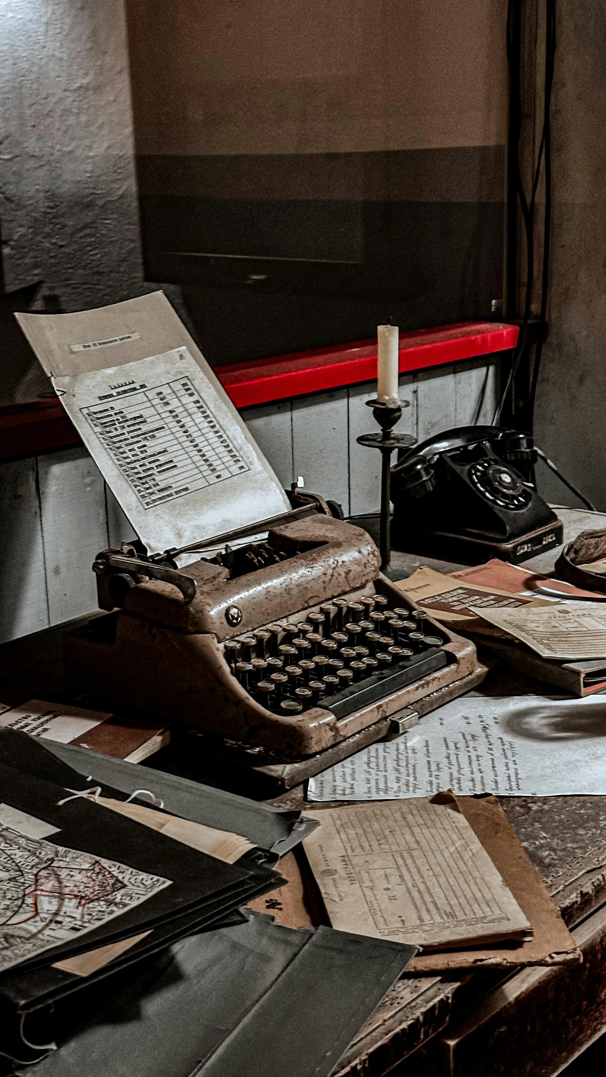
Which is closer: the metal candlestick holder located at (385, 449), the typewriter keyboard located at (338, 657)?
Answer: typewriter keyboard
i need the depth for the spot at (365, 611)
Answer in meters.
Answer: 1.55
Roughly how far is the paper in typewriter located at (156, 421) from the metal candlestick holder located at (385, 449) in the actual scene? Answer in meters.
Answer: 0.26
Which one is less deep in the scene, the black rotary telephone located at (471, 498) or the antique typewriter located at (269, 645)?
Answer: antique typewriter
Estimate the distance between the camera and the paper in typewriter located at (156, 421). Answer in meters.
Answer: 1.60
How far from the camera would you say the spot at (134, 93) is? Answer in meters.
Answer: 1.77
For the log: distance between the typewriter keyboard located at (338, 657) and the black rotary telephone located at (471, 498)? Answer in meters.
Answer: 0.46
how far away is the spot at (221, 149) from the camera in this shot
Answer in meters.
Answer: 1.90
